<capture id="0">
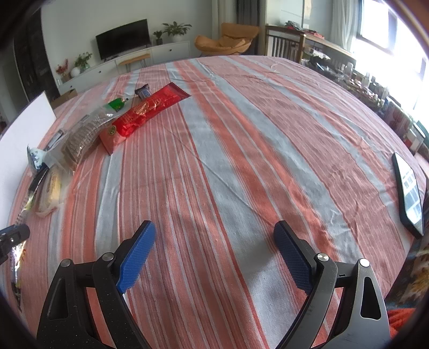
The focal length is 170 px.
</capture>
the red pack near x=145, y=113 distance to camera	20 centimeters
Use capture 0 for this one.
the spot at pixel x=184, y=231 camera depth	12 centimeters
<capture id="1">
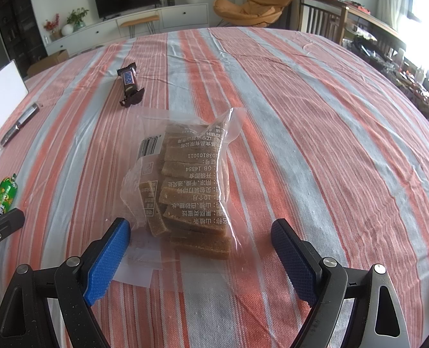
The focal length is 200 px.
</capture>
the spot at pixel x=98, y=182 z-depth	14 centimeters
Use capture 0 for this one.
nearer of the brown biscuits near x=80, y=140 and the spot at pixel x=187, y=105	the brown biscuits near x=80, y=140
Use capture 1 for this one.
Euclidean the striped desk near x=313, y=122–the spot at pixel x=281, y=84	8 centimeters
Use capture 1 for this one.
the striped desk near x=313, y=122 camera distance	19 centimeters
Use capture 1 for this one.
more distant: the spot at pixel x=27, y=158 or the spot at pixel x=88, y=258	the spot at pixel x=27, y=158
